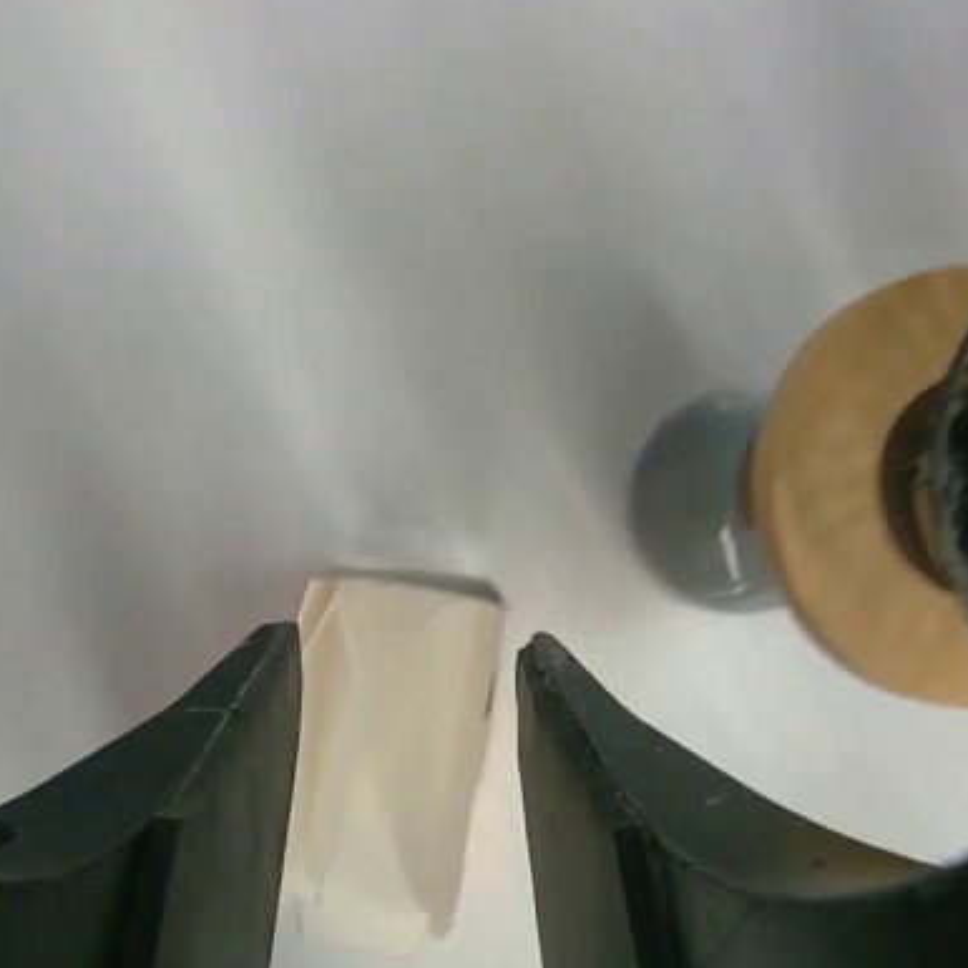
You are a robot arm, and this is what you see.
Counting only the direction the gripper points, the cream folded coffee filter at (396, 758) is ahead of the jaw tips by 0.046 metres.
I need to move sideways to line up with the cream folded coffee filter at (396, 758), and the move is 0.002 metres left.
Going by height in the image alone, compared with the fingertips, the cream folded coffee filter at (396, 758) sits lower.
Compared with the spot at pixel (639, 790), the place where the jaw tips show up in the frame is higher.
